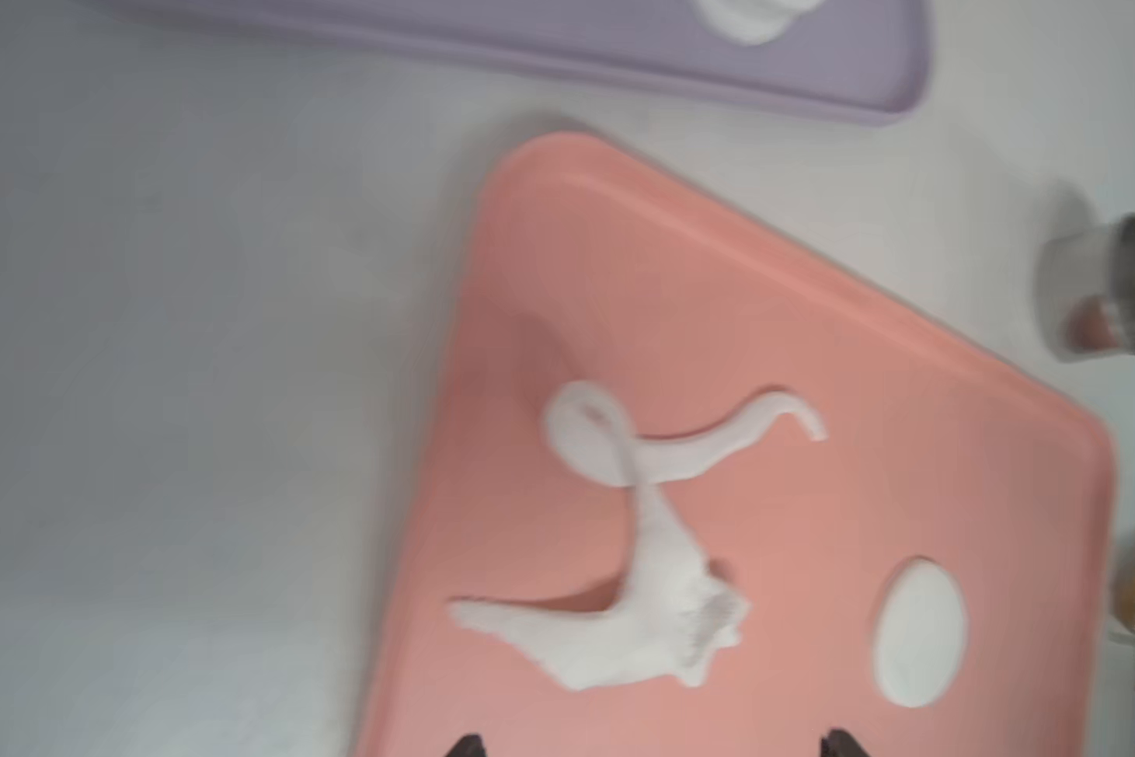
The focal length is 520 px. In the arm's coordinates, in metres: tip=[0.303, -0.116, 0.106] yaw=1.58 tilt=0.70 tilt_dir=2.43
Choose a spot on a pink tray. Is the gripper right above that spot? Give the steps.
Pink tray: at (629, 287)
Going straight down, the gripper lands at: (486, 611)
Offset right in the picture ~ 0.052 m
Offset up in the picture ~ 0.106 m
Picture right, in the arm's axes = (cos(yaw), sin(yaw)) = (cos(1.58), sin(1.58)) = (-0.009, 1.000)
Picture up, in the arm's axes = (-sin(yaw), cos(yaw)) = (-1.000, -0.009)
Move = offset right * picture right + offset up * picture up = 0.052 * (-0.009, 1.000) + 0.106 * (-1.000, -0.009) = (-0.106, 0.051) m
Goal = tip + move = (0.303, -0.116) + (-0.106, 0.051) = (0.197, -0.065) m
Distance to move = sqrt((-0.106)**2 + 0.051**2) = 0.118 m
Lined up (within 0.02 m)? 0.118 >= 0.02, so no
